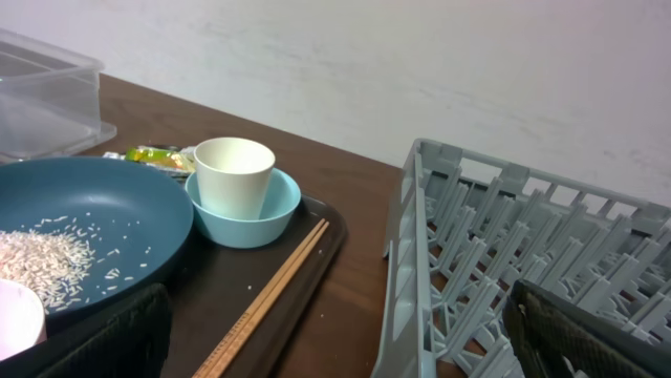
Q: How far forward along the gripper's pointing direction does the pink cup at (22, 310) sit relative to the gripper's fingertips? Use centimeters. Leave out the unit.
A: 4.8
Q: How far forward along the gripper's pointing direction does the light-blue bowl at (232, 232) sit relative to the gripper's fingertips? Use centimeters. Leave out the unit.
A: 20.9
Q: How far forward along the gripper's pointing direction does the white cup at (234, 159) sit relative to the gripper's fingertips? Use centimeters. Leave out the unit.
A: 25.7
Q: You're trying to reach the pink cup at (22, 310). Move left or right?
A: left
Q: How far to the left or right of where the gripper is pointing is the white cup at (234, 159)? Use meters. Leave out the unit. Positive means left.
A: 0.102
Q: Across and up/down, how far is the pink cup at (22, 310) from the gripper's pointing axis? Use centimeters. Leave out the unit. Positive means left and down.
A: [14.7, 4.8]
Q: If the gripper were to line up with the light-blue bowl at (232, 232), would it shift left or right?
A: left
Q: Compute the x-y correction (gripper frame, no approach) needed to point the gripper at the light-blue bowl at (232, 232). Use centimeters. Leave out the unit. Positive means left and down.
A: [9.9, 10.5]
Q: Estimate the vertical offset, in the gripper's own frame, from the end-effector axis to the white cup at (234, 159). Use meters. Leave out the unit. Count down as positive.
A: 0.047
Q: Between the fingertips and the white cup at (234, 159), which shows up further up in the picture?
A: the white cup at (234, 159)
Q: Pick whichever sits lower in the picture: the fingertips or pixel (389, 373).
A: pixel (389, 373)
